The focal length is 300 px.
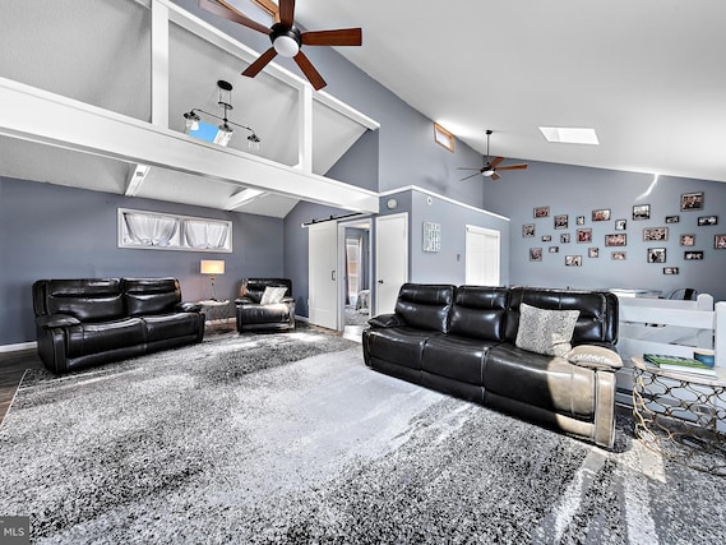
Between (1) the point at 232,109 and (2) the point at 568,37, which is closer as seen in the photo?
(2) the point at 568,37

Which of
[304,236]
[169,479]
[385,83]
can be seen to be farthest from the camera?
[304,236]

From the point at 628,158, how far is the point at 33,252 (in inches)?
368

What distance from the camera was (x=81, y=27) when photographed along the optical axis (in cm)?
280

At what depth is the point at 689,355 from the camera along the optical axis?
245 centimetres

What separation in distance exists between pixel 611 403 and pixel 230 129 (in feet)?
16.2

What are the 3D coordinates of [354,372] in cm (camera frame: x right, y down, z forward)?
(-11, 109, 334)

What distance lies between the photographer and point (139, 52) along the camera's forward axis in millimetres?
3207

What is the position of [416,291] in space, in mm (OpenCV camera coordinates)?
(619, 225, 3640)

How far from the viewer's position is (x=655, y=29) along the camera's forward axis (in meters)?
2.35

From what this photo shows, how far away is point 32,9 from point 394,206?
435 cm

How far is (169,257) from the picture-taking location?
18.5ft

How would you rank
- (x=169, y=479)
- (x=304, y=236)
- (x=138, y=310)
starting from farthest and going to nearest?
(x=304, y=236) → (x=138, y=310) → (x=169, y=479)

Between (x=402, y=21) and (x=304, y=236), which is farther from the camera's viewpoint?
(x=304, y=236)

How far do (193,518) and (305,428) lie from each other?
2.90 feet

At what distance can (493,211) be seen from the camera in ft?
25.5

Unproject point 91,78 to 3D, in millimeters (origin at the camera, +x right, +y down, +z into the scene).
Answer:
(-3006, -2139, 3200)

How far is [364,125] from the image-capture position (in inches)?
205

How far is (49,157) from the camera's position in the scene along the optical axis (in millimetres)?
3942

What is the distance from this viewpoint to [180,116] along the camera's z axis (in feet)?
13.7

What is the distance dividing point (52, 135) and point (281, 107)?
3034 millimetres

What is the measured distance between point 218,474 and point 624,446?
8.25ft

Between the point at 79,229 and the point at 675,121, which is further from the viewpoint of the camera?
the point at 79,229
